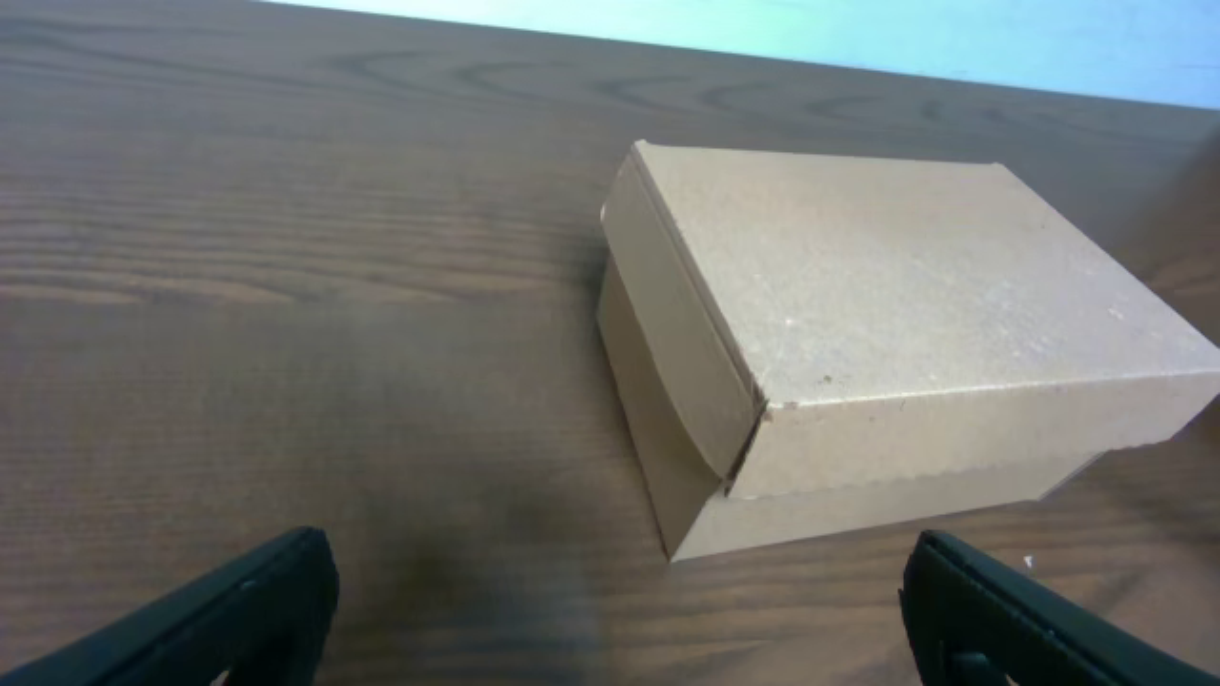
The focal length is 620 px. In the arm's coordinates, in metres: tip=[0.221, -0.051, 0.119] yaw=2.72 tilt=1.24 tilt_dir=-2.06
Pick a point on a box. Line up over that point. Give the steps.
Box: pixel (887, 349)
Spot straight below the gripper: below the picture
Offset right in the picture ~ 0.090 m
Offset up in the picture ~ 0.088 m
Picture right, in the arm's axes = (cos(yaw), sin(yaw)) = (cos(2.72), sin(2.72)) = (-0.912, 0.409)
Picture up, in the arm's axes = (-sin(yaw), cos(yaw)) = (-0.409, -0.912)
Move = offset right * picture right + offset up * picture up = 0.090 * (-0.912, 0.409) + 0.088 * (-0.409, -0.912) = (-0.118, -0.043) m
New position = tip + move = (0.221, -0.051) + (-0.118, -0.043) = (0.103, -0.094) m
Length of the move = sqrt((-0.118)**2 + (-0.043)**2) = 0.126 m
Already lined up (within 0.02 m)? 0.126 >= 0.02, so no
